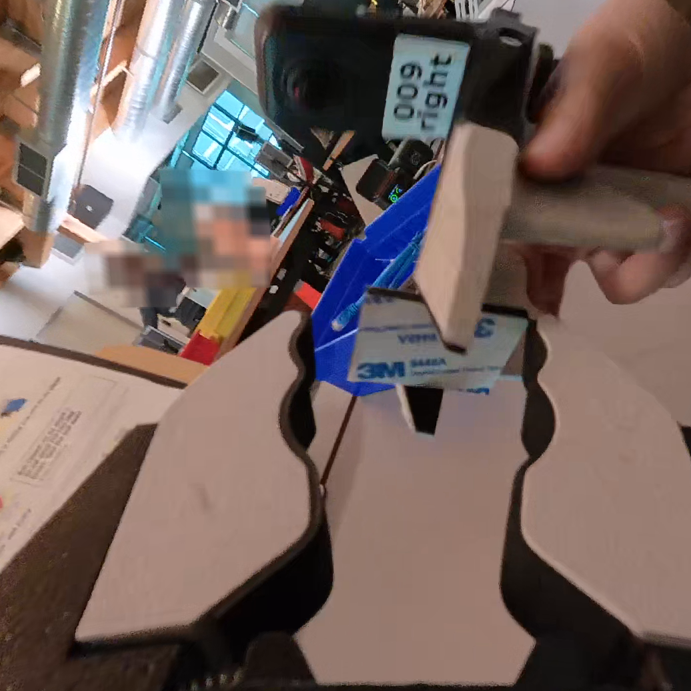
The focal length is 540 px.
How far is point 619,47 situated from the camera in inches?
6.21

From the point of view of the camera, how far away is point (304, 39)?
20.8 cm

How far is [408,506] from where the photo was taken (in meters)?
0.445

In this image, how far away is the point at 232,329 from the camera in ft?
6.946

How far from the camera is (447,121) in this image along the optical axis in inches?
9.12

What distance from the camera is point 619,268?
0.583 ft

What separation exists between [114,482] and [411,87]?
0.640 ft

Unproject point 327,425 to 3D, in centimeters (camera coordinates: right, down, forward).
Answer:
(-1.7, 11.2, 74.6)

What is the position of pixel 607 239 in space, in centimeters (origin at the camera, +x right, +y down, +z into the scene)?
(6.5, -2.6, 12.5)

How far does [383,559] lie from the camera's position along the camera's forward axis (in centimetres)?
43.3

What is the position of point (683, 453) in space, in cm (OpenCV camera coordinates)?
(5.4, 1.7, 7.7)

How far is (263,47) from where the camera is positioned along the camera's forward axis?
0.210 meters

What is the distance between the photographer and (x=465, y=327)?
4.47 inches
